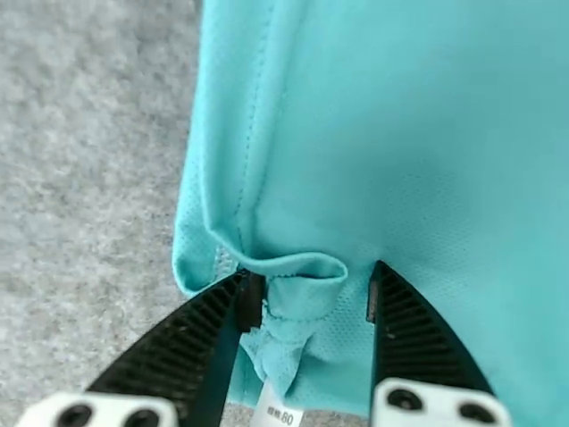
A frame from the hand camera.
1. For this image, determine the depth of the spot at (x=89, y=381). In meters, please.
around 0.146 m
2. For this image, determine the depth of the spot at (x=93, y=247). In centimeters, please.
around 11.5 cm
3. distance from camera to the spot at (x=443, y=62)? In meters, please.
around 0.090 m
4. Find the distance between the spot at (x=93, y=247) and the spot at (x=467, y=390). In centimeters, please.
around 9.9 cm
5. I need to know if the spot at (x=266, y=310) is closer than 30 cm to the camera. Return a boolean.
true
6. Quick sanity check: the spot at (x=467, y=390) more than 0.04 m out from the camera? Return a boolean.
true
